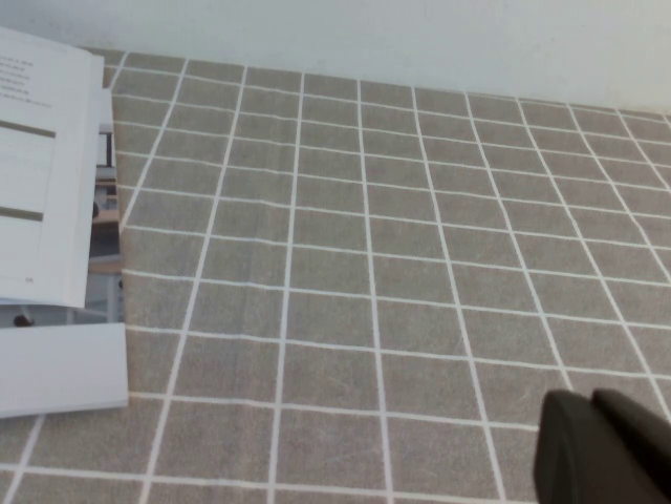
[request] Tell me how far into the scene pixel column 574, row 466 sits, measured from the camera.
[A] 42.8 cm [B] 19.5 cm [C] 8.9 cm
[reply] [C] 8.9 cm
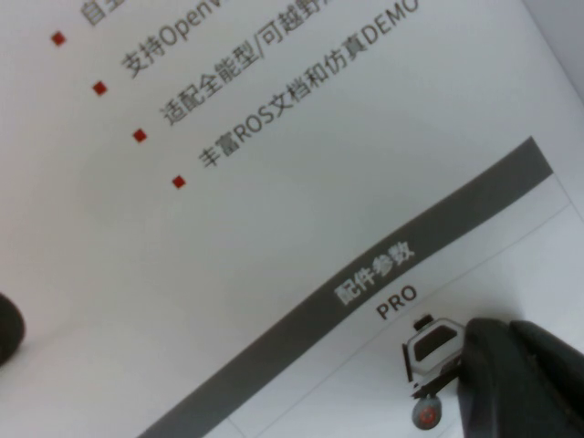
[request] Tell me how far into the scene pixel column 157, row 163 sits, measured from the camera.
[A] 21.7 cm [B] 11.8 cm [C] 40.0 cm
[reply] [B] 11.8 cm
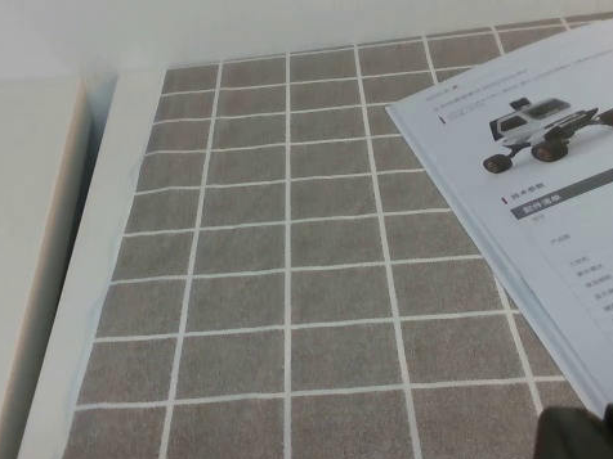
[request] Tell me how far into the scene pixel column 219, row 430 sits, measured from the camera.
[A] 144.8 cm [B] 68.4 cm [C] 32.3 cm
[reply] [C] 32.3 cm
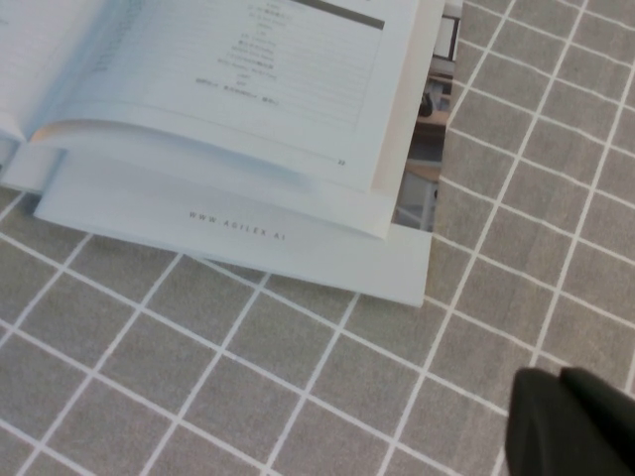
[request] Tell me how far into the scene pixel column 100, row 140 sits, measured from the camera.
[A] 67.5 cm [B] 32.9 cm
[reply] [B] 32.9 cm
